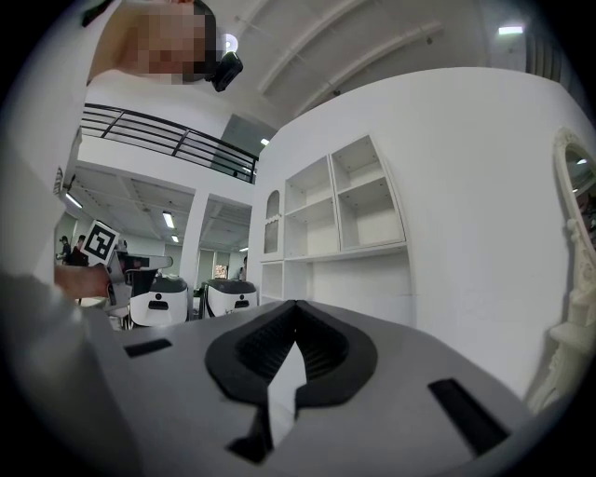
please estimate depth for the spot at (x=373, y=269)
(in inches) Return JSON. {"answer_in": 29.7}
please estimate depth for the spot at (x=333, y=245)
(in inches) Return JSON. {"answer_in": 37.5}
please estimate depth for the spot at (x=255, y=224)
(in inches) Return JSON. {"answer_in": 82.7}
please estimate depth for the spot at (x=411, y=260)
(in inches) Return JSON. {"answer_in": 17.0}
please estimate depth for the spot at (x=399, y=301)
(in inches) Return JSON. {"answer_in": 24.0}
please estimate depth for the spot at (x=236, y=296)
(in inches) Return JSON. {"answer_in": 50.5}
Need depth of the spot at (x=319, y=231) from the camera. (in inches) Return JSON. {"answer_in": 41.9}
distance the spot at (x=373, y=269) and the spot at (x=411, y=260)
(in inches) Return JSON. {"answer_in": 13.5}
